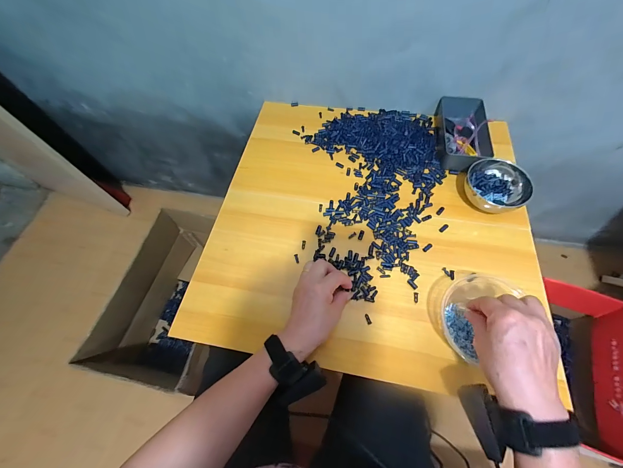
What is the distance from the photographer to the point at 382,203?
1.748 feet

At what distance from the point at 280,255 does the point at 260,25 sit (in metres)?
0.47

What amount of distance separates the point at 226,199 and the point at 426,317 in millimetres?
426

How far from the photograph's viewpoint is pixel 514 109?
581mm

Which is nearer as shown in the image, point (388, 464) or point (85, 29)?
point (388, 464)

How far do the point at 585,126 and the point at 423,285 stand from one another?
1.761ft

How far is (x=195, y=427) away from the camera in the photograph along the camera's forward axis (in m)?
0.30

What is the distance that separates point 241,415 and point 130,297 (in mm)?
621

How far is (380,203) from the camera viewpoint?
53.3 cm

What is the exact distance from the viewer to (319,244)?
497mm

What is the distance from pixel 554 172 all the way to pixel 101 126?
4.516 ft

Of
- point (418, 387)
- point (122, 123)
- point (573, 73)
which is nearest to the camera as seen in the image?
point (418, 387)

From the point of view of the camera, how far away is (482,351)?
1.027 ft

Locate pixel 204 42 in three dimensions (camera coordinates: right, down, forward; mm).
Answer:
(-240, -432, 602)

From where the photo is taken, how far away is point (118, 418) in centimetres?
82.4

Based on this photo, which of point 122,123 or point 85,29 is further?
point 122,123

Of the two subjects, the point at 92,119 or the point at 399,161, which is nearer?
the point at 399,161

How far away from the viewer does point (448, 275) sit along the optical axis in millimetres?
460

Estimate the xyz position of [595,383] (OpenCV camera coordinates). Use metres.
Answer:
(0.756, 0.398, 0.710)

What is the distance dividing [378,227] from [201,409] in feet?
1.28

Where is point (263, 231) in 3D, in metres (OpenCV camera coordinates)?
(-0.091, -0.005, 0.510)

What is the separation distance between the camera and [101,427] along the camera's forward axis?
0.80m

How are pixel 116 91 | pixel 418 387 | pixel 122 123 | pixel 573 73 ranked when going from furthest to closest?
pixel 122 123
pixel 116 91
pixel 573 73
pixel 418 387
